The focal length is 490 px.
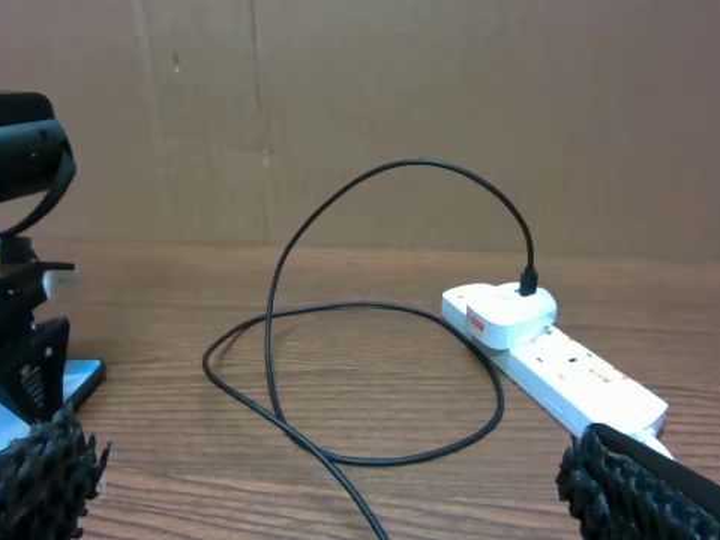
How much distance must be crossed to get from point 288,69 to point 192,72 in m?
0.116

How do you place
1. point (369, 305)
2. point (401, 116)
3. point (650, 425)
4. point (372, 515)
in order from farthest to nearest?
point (401, 116)
point (369, 305)
point (650, 425)
point (372, 515)

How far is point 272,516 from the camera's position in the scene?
11.22 inches

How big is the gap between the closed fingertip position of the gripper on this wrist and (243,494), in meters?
0.239

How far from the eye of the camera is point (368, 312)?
492 millimetres

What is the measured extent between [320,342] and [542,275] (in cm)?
27.8

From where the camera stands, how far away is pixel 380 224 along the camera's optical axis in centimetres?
62.7

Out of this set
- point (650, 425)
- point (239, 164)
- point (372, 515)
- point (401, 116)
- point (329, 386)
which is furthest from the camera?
point (239, 164)

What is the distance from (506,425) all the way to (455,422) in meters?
0.036

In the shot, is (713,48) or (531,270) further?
(713,48)

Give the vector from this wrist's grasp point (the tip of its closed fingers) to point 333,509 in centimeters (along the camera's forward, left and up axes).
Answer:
(19.5, 1.2, -10.8)

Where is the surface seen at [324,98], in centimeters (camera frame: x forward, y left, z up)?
(56.7, 4.1, 20.1)

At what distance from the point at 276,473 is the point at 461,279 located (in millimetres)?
319

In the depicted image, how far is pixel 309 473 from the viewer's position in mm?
313

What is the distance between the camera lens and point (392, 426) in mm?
350

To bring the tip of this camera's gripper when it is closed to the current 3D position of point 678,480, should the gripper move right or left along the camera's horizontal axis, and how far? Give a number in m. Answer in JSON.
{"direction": "right", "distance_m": 0.049}

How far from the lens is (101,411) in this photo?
0.362m

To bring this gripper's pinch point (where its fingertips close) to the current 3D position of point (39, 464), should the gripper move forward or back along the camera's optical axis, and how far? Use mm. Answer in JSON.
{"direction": "back", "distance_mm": 18}

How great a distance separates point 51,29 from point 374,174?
0.421m

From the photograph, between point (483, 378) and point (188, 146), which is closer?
point (483, 378)

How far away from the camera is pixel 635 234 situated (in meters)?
0.605

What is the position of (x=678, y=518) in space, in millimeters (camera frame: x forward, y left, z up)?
(65, -42, -33)

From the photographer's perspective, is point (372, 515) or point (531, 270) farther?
point (531, 270)

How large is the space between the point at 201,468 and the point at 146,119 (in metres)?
0.454

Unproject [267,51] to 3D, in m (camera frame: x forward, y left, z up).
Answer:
(0.550, 0.106, 0.250)

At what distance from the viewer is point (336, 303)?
0.506 m

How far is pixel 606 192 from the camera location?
1.923ft
